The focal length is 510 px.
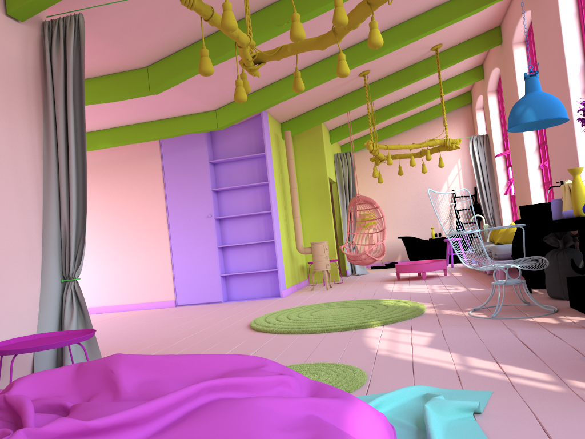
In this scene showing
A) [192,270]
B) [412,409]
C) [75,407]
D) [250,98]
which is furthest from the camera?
[192,270]

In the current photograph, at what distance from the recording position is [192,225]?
8.41 metres

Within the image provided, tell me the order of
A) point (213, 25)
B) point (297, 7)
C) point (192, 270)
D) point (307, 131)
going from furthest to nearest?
point (307, 131) > point (192, 270) > point (297, 7) > point (213, 25)

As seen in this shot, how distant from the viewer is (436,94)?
10.7 meters

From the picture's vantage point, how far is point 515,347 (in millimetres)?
3367

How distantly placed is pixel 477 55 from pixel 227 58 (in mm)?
6263

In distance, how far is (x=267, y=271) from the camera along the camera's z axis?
838 centimetres

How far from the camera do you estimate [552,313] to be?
4.40m

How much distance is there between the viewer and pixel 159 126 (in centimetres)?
770

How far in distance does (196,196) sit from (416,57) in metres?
4.38

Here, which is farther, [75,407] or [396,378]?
[396,378]

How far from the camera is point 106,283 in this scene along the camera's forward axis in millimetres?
8766

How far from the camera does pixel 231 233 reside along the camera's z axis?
852 cm

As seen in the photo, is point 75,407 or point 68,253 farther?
point 68,253

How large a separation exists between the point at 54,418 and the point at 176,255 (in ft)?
22.6

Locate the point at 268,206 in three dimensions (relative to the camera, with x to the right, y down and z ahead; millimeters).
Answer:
(-402, -309, 8383)

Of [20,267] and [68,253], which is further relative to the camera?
[68,253]

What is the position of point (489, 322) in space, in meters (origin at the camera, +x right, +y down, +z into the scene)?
(1.68, 0.83, 4.33)

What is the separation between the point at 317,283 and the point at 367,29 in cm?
513

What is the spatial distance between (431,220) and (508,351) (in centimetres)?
984

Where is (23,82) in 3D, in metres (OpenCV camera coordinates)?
(-1.95, -1.04, 3.66)

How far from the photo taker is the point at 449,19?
678cm

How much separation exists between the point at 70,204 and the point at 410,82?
6.79 meters
